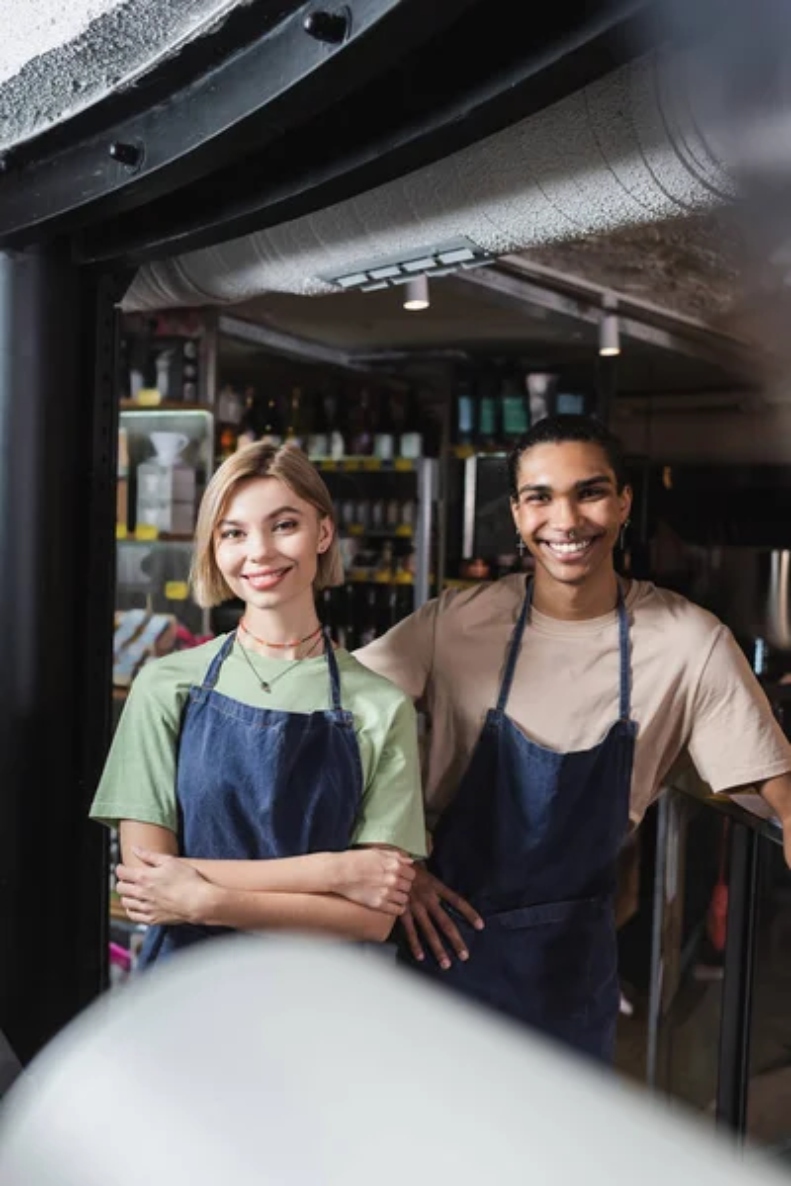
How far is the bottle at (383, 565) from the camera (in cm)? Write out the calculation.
Opposite edges: (389, 540), (383, 584)
Actual size: about 20.8 cm
Size in the image = sqrt((389 - 383)^2 + (584 - 540)^2) = 44 px
Focal length: about 1060 px
Distance = focal length * actual size / size in the image = 1060 * 20.8 / 44 = 501.1 cm
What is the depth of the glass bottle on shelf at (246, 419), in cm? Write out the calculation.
Opposite edges: (251, 389), (240, 449)
Actual size: about 30.5 cm
Size in the image = sqrt((251 - 240)^2 + (449 - 389)^2) = 61 px
Distance = focal length * actual size / size in the image = 1060 * 30.5 / 61 = 530.0 cm
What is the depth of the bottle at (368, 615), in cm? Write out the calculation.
Opposite edges: (373, 586), (368, 643)
Actual size: about 26.7 cm
Size in the image = sqrt((373 - 368)^2 + (643 - 586)^2) = 57 px
Distance = focal length * actual size / size in the image = 1060 * 26.7 / 57 = 496.5 cm
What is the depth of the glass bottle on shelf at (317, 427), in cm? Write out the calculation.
Opposite edges: (323, 395), (316, 460)
Actual size: about 33.1 cm
Size in the image = sqrt((323 - 316)^2 + (460 - 395)^2) = 65 px
Distance = focal length * actual size / size in the image = 1060 * 33.1 / 65 = 539.8 cm
